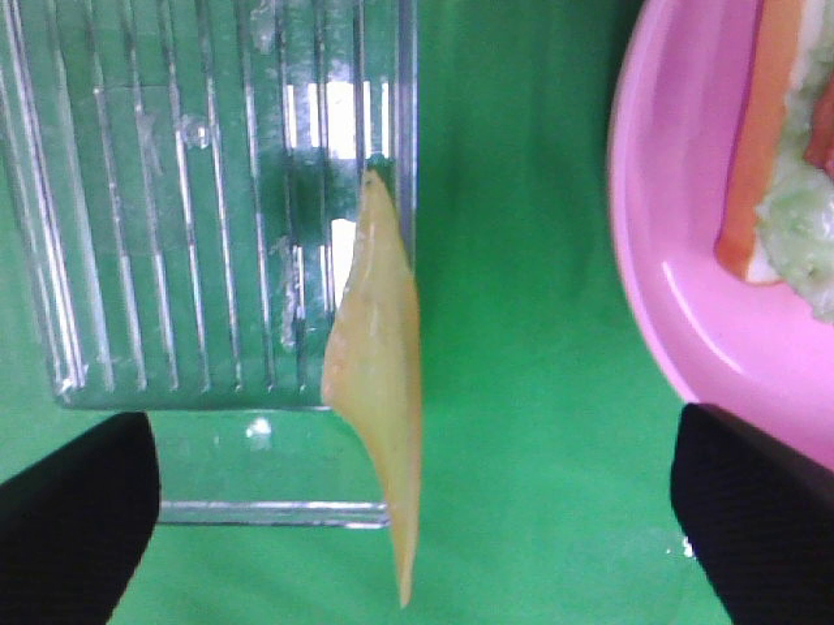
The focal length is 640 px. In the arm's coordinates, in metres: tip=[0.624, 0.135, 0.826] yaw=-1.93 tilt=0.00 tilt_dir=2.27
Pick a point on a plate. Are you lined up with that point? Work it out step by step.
Plate: at (743, 348)
Going straight down, the gripper lands at: (412, 356)
Offset right in the picture ≈ 0.105 m
Offset up in the picture ≈ -0.015 m
Picture right, in the arm's axes = (cos(yaw), sin(yaw)) = (cos(-1.93), sin(-1.93)) = (-0.352, -0.936)
Picture up, in the arm's axes = (-sin(yaw), cos(yaw)) = (0.936, -0.352)
Move = offset right × picture right + offset up × picture up = 0.105 × (-0.352, -0.936) + (-0.015) × (0.936, -0.352) = (-0.051, -0.093) m
New position = tip + move = (0.624, 0.135) + (-0.051, -0.093) = (0.573, 0.042) m
Distance to move = √((-0.051)² + (-0.093)²) = 0.106 m
Lined up (within 0.02 m)? 0.106 ≥ 0.02, so no
